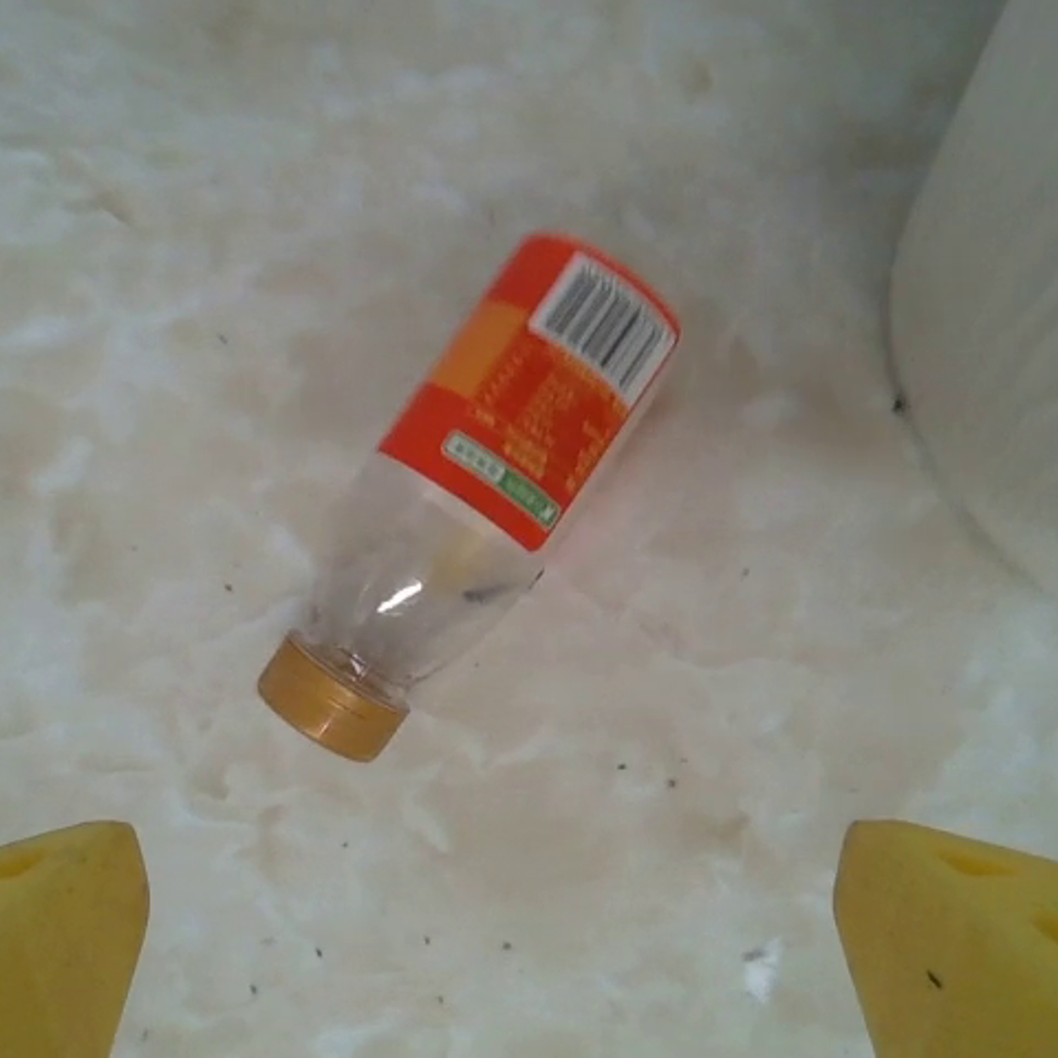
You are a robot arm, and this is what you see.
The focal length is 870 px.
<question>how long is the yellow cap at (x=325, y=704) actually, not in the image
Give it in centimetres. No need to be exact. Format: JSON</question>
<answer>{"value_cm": 4}</answer>
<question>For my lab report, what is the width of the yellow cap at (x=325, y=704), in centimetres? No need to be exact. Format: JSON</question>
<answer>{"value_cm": 2}</answer>
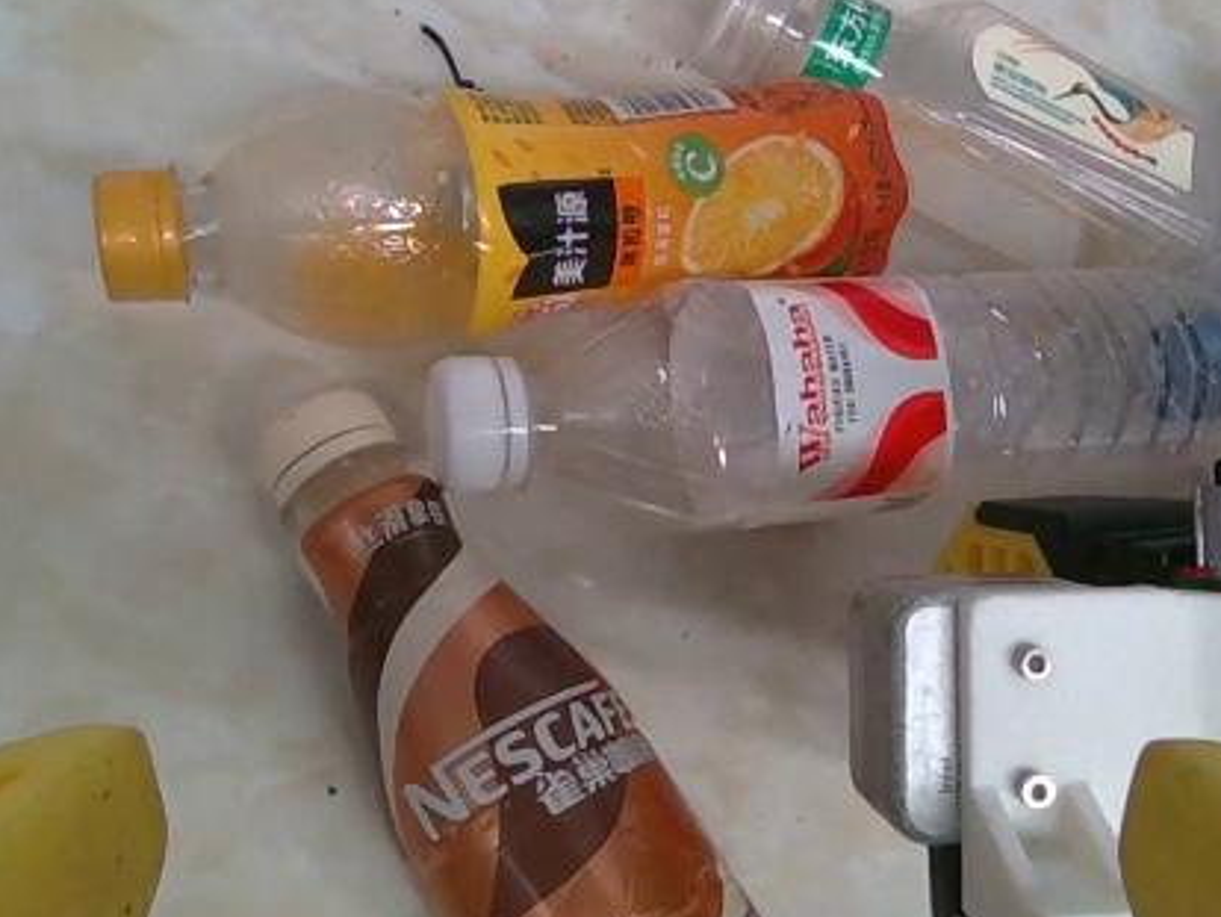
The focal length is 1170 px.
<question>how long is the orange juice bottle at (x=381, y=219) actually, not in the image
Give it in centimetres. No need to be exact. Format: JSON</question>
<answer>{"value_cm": 20}</answer>
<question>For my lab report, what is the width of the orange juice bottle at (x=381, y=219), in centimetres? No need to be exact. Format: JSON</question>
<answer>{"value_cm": 5}</answer>
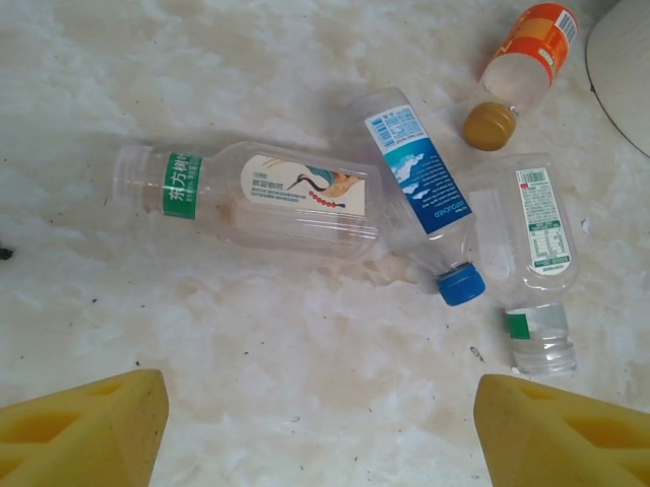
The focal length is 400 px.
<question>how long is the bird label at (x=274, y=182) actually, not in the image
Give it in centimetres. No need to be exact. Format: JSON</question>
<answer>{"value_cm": 8}</answer>
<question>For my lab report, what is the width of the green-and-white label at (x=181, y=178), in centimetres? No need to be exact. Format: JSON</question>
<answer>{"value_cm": 2}</answer>
